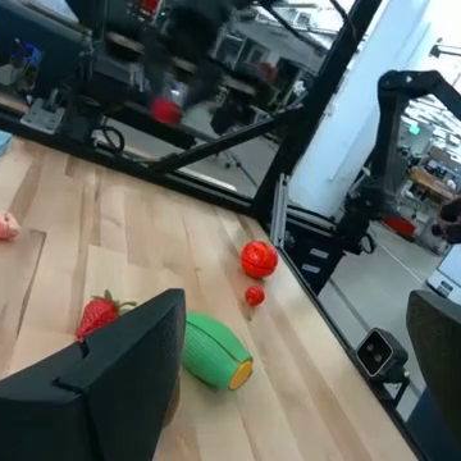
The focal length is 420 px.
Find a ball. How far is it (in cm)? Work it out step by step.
Pixel: (259, 255)
Edge pixels: (259, 241), (259, 278)
Apparent size = 278 - 241 = 37 px
True size ~ 5.4 cm
Distance from the camera = focal length * true size / apparent size = 420 * 5.4 / 37 = 61.3 cm
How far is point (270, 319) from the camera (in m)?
0.514
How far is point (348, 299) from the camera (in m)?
2.873
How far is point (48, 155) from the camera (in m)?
0.645
